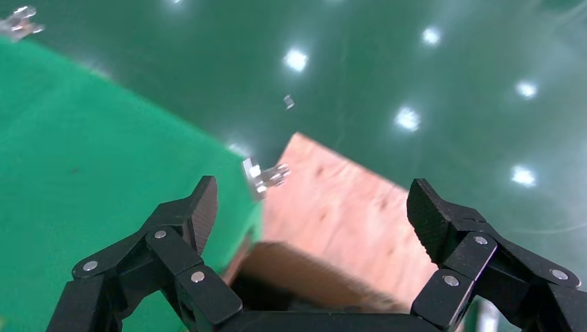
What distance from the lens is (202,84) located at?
18.39 inches

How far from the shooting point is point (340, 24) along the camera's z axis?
55.0cm

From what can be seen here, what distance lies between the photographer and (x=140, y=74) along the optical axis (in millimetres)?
455

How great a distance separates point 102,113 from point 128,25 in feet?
0.513

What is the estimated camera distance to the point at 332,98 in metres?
0.501

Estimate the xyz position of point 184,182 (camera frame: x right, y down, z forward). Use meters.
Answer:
(-0.155, 0.019, 0.421)

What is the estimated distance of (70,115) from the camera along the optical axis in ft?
1.379

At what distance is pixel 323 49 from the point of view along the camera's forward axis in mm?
527

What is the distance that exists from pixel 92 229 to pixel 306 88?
367 millimetres

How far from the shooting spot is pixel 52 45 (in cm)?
44.4

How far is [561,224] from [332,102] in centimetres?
44.3

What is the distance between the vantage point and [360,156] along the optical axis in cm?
47.9

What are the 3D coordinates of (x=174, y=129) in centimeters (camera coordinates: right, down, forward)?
(-17.7, -5.8, 43.9)

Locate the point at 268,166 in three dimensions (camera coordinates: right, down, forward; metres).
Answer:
(-0.040, -0.004, 0.447)

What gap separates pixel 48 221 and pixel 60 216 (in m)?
0.015

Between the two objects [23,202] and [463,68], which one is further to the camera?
[463,68]

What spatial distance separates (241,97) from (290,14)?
0.631ft

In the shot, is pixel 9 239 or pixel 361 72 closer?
pixel 9 239

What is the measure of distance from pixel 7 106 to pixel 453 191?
2.192 ft

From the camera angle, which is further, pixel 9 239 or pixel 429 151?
pixel 429 151

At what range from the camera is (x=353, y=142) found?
484 millimetres
